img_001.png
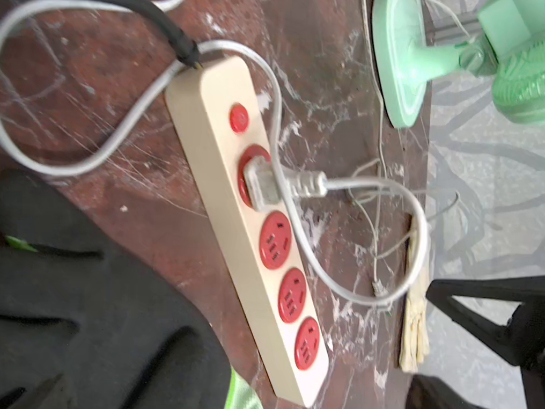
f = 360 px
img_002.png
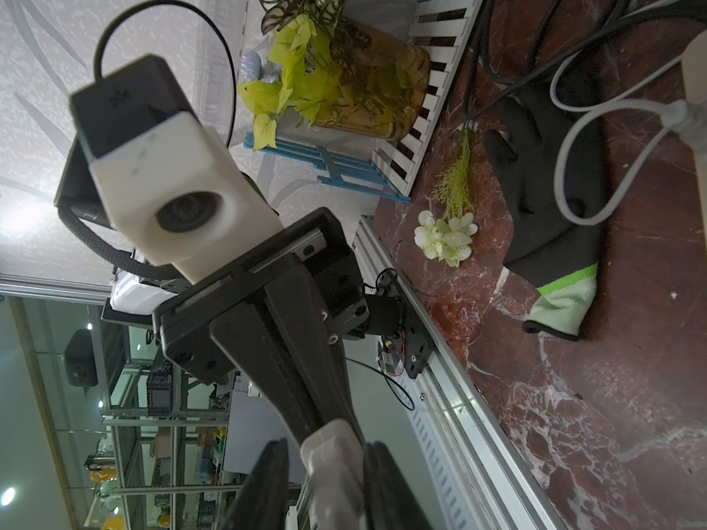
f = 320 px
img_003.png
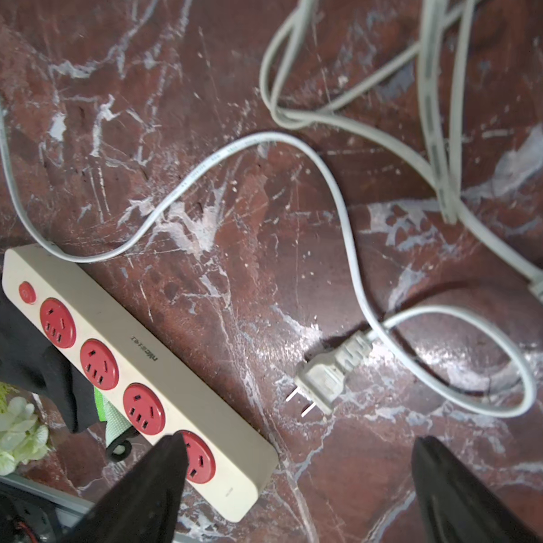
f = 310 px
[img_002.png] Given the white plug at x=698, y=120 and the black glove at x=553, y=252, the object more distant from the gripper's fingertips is the black glove.
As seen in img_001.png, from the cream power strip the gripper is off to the right.
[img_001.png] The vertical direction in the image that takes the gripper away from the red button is down.
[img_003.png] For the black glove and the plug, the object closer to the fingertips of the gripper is the plug.
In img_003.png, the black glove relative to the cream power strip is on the left.
